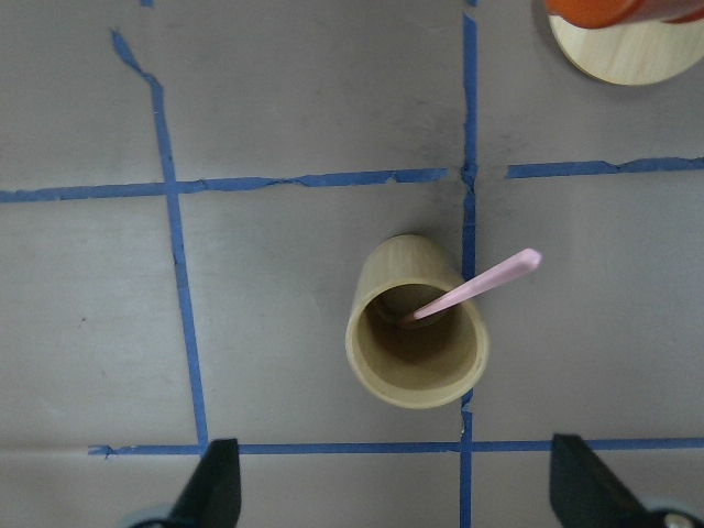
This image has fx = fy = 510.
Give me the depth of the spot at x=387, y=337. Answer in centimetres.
38.6
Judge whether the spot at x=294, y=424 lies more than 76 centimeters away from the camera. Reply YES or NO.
NO
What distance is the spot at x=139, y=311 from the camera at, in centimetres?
44.1
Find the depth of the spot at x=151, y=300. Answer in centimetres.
43.8
